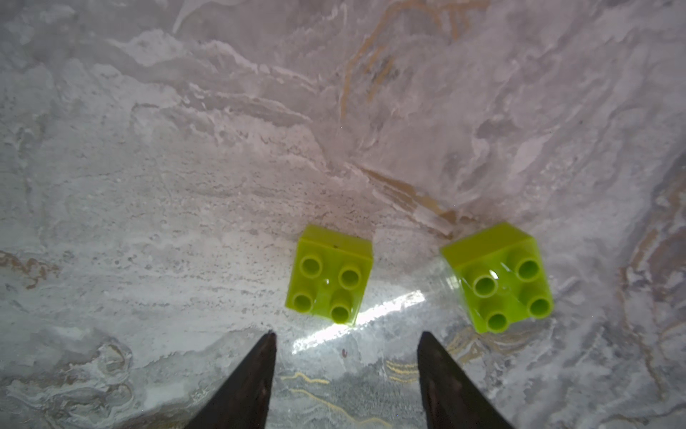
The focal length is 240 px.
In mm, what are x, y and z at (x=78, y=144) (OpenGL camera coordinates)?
(-127, 29, -115)

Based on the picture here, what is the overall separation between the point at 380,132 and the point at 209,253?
10.2cm

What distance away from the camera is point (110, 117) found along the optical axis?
11.1cm

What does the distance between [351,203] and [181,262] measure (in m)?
0.095

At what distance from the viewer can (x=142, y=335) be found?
14.0cm

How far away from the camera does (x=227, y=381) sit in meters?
0.072

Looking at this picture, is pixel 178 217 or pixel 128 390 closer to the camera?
pixel 178 217

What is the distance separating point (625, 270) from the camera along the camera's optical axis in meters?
0.111

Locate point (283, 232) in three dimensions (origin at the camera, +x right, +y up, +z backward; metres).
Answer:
(-0.030, -0.010, -0.119)

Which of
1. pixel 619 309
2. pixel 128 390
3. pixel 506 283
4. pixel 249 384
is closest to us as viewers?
pixel 249 384

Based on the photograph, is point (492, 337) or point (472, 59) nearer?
point (472, 59)

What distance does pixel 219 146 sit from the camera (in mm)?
111

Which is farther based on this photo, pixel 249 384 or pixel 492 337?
pixel 492 337

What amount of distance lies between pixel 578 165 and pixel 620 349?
9.4 centimetres

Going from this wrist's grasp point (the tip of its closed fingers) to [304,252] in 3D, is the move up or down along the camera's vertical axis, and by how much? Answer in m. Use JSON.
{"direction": "up", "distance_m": 0.034}

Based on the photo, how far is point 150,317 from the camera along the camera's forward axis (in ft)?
0.449

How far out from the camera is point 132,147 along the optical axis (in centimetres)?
11.4

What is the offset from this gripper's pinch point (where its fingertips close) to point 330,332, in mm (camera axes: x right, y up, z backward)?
(-8, -12, -36)

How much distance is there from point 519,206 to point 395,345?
89 millimetres

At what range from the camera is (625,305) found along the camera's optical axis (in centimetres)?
11.6

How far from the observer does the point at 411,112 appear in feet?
0.334

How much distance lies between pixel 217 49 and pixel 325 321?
13.0 cm

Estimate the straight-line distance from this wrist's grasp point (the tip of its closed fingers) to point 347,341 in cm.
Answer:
4.0

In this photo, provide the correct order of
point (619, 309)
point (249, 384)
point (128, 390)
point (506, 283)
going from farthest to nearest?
point (128, 390)
point (619, 309)
point (506, 283)
point (249, 384)

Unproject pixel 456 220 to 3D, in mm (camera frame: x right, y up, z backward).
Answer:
(52, -5, -111)

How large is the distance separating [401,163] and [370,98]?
29 mm

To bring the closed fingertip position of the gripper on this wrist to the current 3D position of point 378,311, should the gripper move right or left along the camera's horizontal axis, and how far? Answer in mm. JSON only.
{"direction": "right", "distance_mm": 18}
